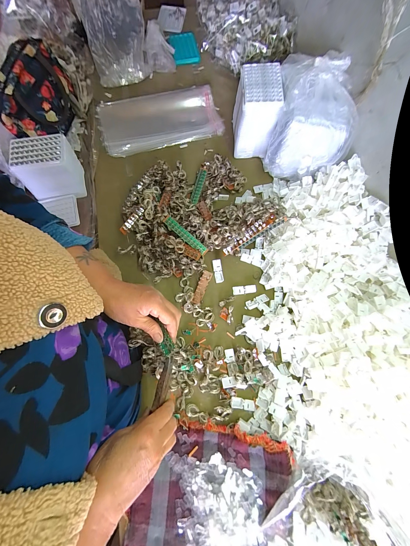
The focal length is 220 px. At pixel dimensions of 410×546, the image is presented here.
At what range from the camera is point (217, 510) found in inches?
15.13

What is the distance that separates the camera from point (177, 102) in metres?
0.64

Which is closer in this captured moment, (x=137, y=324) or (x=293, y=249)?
(x=137, y=324)

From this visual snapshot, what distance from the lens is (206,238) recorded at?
1.668ft

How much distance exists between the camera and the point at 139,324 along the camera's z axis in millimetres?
316

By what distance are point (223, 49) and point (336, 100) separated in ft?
1.39

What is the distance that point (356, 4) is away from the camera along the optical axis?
46.5 cm

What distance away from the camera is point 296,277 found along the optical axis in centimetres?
49.1

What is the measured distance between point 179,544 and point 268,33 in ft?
3.94

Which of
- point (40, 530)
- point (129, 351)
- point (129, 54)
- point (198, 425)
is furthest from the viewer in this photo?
point (129, 54)

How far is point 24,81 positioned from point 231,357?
84.6 centimetres

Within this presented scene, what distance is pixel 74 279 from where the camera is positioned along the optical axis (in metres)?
0.23

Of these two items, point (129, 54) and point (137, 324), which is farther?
point (129, 54)

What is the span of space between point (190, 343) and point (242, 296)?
0.533ft

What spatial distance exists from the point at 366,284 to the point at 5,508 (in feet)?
2.04

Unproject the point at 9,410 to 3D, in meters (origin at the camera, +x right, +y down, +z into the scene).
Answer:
(-0.156, 0.110, 0.172)

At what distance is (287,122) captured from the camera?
1.528 ft

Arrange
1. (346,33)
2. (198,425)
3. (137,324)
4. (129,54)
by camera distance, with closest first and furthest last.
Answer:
1. (137,324)
2. (198,425)
3. (346,33)
4. (129,54)

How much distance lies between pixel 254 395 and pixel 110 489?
1.012 feet

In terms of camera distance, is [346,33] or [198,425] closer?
[198,425]

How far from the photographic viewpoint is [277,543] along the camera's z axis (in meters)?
0.37

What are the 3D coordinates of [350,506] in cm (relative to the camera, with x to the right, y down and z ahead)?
(25.7, 41.3, 38.0)

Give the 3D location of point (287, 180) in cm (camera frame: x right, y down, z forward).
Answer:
(23.0, -25.8, 60.0)
